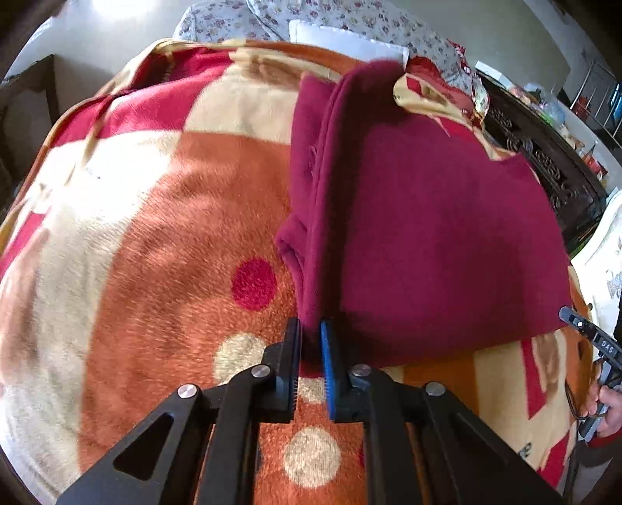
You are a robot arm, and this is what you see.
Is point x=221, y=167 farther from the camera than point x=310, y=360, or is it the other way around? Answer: point x=221, y=167
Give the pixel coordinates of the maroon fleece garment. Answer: x=427, y=232
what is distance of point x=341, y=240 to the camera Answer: 0.124 m
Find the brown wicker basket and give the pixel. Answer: not in frame
